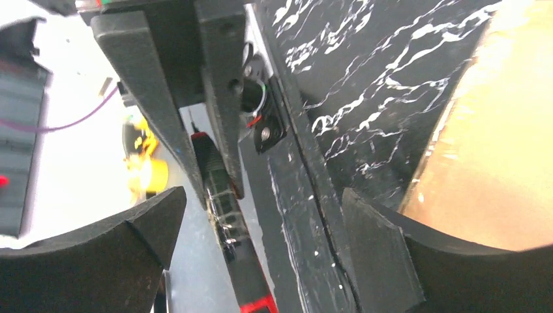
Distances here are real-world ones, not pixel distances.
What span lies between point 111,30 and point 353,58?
34.1 centimetres

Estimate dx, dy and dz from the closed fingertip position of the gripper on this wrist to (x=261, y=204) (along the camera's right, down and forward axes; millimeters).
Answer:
(-19, 58, 327)

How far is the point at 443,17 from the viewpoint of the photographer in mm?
314

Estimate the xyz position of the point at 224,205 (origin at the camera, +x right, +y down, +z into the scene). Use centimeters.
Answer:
(-3.0, 2.7, 16.2)

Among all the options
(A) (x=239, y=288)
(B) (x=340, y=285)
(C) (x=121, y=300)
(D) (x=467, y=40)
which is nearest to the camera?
(C) (x=121, y=300)

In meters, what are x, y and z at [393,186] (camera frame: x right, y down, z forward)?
(0.134, 0.031, 0.325)

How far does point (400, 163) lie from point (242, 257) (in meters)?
0.244

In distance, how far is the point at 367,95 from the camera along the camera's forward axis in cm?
36.8

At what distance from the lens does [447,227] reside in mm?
224

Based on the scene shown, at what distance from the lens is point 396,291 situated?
0.274ft

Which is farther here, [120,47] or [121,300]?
[120,47]

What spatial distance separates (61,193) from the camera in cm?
152.3

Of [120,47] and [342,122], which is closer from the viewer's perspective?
[120,47]

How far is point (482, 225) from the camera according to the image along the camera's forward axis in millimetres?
208

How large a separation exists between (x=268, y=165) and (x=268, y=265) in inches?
6.26

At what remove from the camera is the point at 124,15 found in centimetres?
11.5

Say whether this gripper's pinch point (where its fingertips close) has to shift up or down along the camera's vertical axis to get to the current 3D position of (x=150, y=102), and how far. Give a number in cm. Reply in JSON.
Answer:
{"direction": "up", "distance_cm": 4.7}

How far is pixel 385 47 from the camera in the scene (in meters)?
0.360

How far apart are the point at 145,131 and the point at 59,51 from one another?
0.504 meters

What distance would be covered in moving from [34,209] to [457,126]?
2457mm

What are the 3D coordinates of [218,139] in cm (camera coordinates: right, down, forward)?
(-3.6, -1.2, 17.5)

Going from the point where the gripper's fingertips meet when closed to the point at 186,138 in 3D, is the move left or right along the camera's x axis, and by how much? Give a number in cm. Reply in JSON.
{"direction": "left", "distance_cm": 4.4}

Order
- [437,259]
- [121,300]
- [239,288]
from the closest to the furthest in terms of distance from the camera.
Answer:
1. [437,259]
2. [121,300]
3. [239,288]

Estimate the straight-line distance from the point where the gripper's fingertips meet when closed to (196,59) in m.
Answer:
0.086

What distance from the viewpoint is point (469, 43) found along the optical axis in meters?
0.291

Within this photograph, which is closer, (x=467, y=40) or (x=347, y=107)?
(x=467, y=40)

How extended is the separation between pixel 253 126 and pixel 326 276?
0.937 ft
